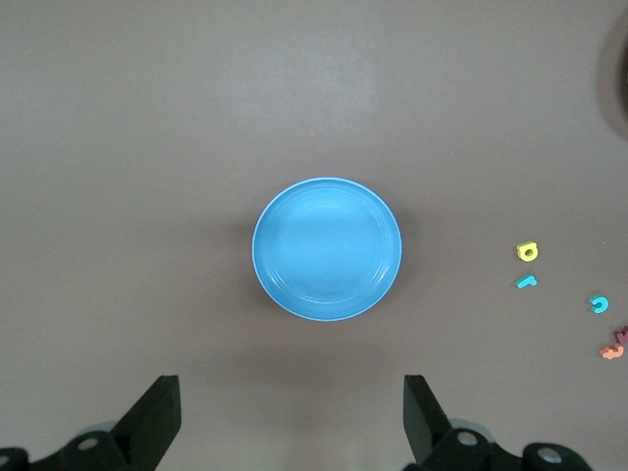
sensor-to-point (292, 70) distance ... 0.47 metres
depth to the blue plate at (327, 248) ... 0.52 metres
line length the blue plate at (327, 248) to point (292, 70) ... 0.23 metres
estimated 3D distance, point (75, 187) to point (24, 291) ... 0.18 metres
point (114, 24) z distance from camera ... 0.46 metres
point (139, 178) camera range ... 0.50 metres
point (416, 84) range from camera ... 0.48 metres
